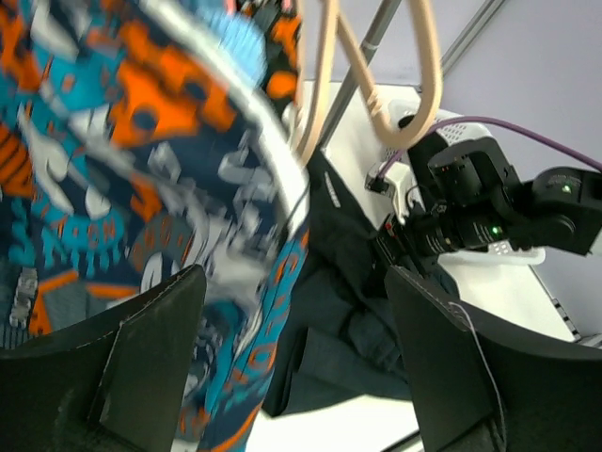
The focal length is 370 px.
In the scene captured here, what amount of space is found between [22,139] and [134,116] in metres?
0.245

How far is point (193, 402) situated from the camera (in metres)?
0.233

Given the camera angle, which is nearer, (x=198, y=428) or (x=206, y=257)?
(x=206, y=257)

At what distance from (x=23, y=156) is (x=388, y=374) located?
501mm

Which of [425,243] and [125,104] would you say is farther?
[425,243]

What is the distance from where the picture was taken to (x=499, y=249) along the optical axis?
0.654 meters

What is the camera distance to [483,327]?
85 millimetres

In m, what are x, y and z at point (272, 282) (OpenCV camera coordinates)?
(-0.014, 0.025, 0.171)

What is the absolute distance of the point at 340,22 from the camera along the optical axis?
1.219 feet

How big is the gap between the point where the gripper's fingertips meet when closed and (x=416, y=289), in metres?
0.050

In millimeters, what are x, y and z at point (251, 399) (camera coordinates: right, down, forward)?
(-36, 119, 255)

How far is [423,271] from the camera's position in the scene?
0.455 metres

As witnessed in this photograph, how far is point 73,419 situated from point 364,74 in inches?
14.19

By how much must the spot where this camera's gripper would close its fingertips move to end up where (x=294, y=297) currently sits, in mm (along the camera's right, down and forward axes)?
(-9, 79, 384)

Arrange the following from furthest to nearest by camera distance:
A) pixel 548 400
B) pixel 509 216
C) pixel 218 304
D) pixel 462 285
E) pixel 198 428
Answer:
1. pixel 462 285
2. pixel 509 216
3. pixel 198 428
4. pixel 218 304
5. pixel 548 400

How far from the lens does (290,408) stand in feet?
1.502

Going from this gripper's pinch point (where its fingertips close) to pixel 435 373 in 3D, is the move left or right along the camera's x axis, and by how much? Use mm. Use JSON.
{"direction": "right", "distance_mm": 38}

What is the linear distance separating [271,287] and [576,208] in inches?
12.02

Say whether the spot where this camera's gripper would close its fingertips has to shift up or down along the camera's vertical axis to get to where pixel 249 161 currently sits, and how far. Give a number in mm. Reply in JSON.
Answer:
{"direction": "up", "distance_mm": 46}

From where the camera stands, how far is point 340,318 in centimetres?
53.9

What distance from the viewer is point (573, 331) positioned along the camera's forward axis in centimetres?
76.4

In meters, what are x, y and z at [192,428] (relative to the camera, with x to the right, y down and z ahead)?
(-0.072, 0.131, 0.239)

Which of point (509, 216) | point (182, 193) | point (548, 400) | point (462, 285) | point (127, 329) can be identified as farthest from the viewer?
point (462, 285)

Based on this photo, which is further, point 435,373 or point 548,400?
point 435,373

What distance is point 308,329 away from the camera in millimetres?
502

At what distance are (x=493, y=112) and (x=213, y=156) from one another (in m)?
0.938

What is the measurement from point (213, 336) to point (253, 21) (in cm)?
20.1
